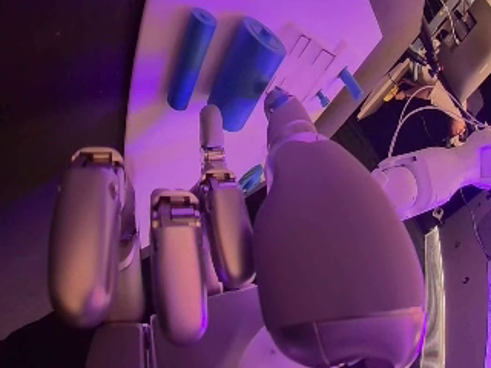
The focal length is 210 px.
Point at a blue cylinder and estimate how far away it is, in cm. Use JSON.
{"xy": [200, 29], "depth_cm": 8.9}
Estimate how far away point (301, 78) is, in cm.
19.6
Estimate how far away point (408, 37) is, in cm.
46.2
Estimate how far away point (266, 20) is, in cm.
13.1
